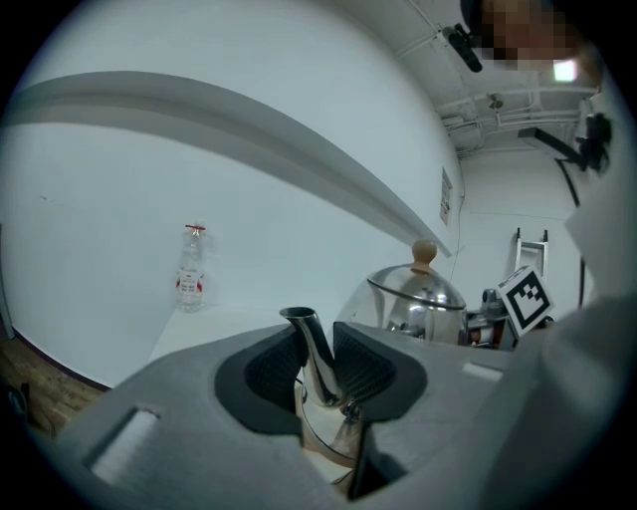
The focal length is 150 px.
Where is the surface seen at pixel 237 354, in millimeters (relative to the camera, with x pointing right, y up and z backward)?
(-40, -50, -60)

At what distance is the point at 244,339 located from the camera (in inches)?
2.93

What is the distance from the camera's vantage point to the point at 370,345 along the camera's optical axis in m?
0.07

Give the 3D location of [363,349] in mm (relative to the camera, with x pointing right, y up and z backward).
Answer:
(25, -55, -74)

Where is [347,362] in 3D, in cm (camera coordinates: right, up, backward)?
(1.9, -7.4, -8.7)

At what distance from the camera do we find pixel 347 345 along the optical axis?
8.9cm

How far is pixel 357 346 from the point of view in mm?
79

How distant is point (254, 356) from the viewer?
6.0 centimetres

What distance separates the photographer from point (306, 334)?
0.10 meters

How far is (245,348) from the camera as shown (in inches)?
2.59

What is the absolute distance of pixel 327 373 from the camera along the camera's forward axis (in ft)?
0.32

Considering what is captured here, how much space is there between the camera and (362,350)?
0.245 feet
